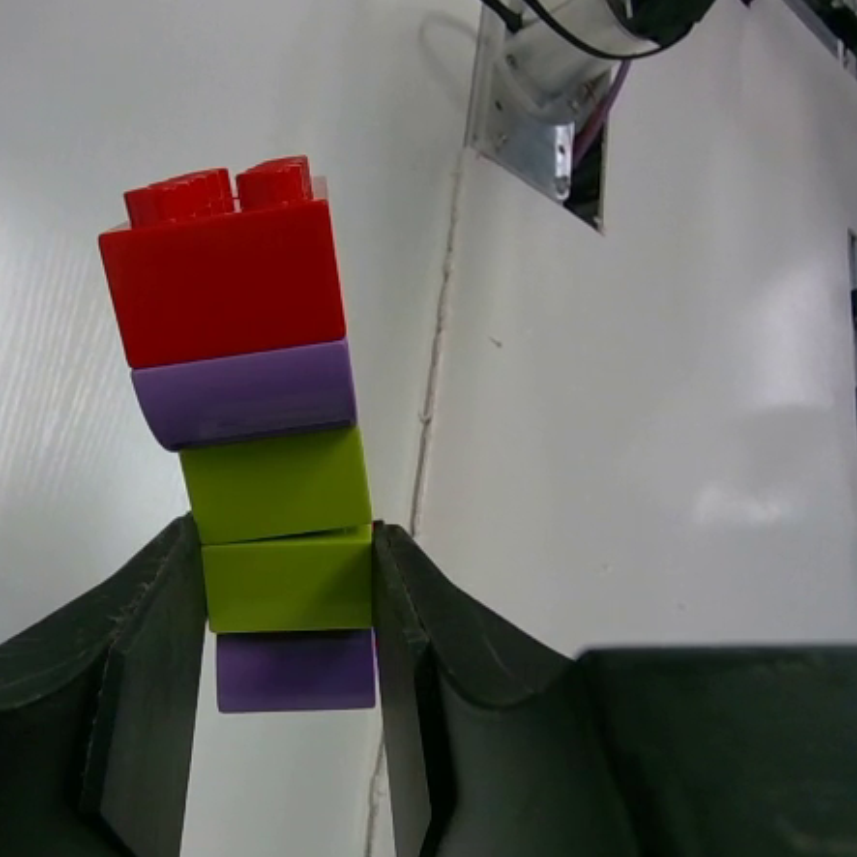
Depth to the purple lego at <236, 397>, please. 11.1 centimeters.
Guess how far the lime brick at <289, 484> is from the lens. 12.9 centimeters.
